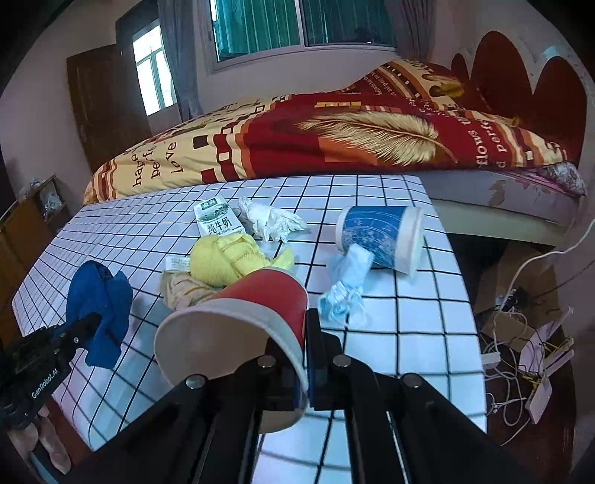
[request] what depth is pixel (251, 89) at
[reply] 59.7 inches
[request] what depth is pixel (408, 171) at
[reply] 15.8 inches
[request] what depth is pixel (208, 84) at
[reply] 59.0 inches
[request] what depth is pixel (309, 451) at
[reply] 4.6 inches
[request] what depth is pixel (133, 157) at
[reply] 21.0 inches
[request] what depth is pixel (354, 70) at
[reply] 50.9 inches
[request] Depth of pixel (481, 302) from the viewer?
[reply] 22.3 inches
